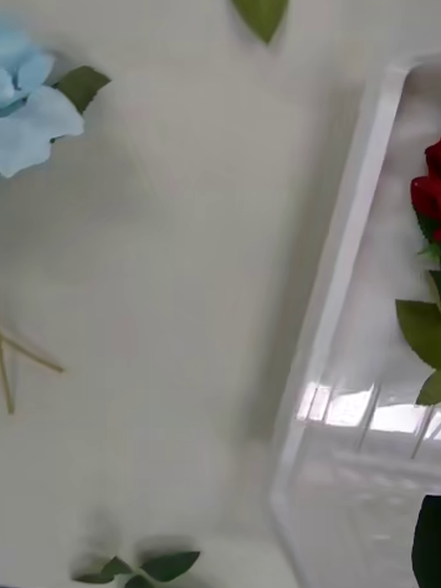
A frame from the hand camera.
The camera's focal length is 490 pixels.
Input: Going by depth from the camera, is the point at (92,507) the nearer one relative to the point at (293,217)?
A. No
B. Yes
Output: A
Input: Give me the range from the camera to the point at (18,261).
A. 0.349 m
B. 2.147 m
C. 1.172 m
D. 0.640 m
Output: A
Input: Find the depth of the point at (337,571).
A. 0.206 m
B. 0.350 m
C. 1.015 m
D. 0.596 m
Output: B
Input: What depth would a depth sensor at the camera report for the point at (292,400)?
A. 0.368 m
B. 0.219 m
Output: A
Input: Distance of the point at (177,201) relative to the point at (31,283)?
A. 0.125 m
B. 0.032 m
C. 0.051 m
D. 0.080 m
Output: A
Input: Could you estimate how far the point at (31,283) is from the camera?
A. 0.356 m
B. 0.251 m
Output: A
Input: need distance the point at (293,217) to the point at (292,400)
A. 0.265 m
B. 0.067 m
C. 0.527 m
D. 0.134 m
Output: D
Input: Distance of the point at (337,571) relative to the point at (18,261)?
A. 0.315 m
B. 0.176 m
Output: A
